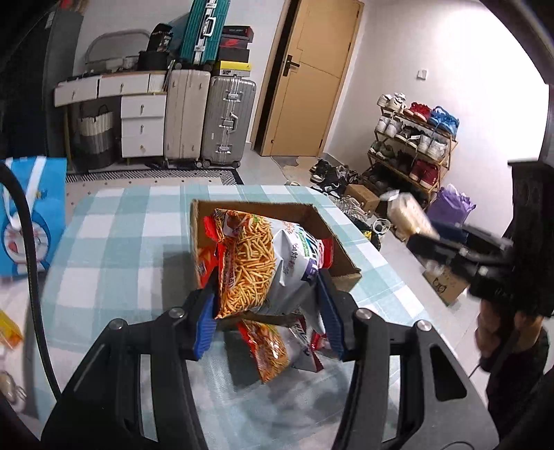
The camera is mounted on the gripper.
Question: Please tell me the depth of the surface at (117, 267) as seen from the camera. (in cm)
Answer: Depth: 35.1 centimeters.

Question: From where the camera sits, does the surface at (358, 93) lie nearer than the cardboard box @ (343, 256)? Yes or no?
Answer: no

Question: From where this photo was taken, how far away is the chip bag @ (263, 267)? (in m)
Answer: Depth: 0.108 meters.

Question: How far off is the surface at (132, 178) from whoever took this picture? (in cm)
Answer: About 160.0 centimeters.

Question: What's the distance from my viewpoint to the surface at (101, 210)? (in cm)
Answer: Around 46.1 centimeters.

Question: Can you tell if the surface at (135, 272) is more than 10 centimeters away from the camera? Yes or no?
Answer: yes

